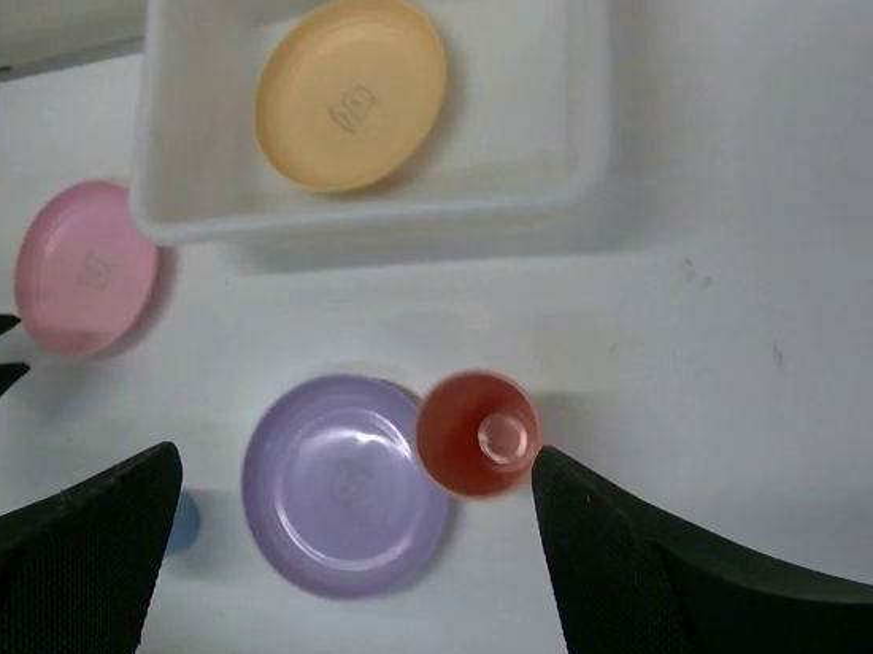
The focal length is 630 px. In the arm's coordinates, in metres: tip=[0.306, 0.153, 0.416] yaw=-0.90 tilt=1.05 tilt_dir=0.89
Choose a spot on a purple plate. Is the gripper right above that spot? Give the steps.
Purple plate: at (345, 515)
Where the gripper would land: (544, 463)
Error right in the image: about -0.178 m
Error up in the image: about -0.048 m
Image right, in the arm's axes = (cos(yaw), sin(yaw)) = (cos(-0.90), sin(-0.90)) = (0.622, -0.783)
Image up, in the arm's axes = (-sin(yaw), cos(yaw)) = (0.783, 0.622)
Move = error right * image right + error up * image up = -0.178 * (0.622, -0.783) + (-0.048) * (0.783, 0.622) = (-0.148, 0.110) m
Target = tip + move = (0.306, 0.153) + (-0.148, 0.110) = (0.158, 0.263) m
Length of the move = sqrt((-0.148)^2 + 0.110^2) = 0.184 m
Lined up (within 0.02 m)? 0.184 >= 0.02, so no
